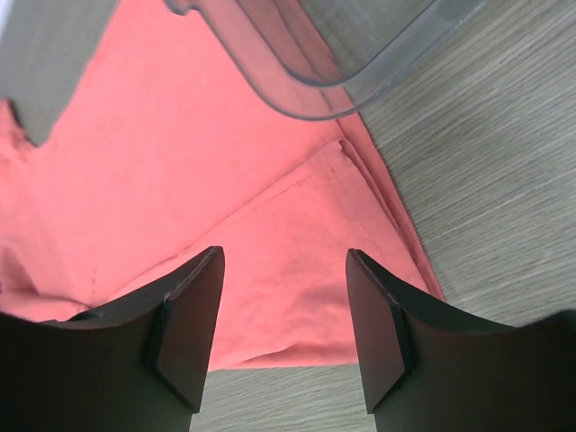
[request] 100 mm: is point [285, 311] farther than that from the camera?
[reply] Yes.
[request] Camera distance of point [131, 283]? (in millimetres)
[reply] Roughly 387 mm.
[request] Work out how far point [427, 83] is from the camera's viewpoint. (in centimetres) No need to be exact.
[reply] Roughly 20 cm.
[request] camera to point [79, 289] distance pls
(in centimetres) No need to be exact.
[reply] Roughly 45 cm.
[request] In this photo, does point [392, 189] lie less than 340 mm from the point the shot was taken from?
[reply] Yes.
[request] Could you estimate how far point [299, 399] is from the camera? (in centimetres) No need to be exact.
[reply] Roughly 29 cm.
